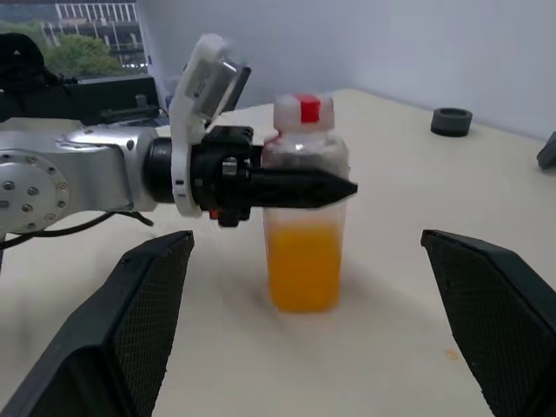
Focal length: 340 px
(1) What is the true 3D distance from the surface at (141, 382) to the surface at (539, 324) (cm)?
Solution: 7.4 centimeters
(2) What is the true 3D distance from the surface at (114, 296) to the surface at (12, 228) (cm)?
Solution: 20.7 centimeters
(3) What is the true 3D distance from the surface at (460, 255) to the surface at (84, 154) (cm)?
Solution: 22.3 centimeters
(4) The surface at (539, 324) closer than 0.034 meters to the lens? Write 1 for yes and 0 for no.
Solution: 0
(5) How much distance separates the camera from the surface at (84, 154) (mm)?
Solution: 222 millimeters
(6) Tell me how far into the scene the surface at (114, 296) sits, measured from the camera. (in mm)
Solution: 65 millimeters
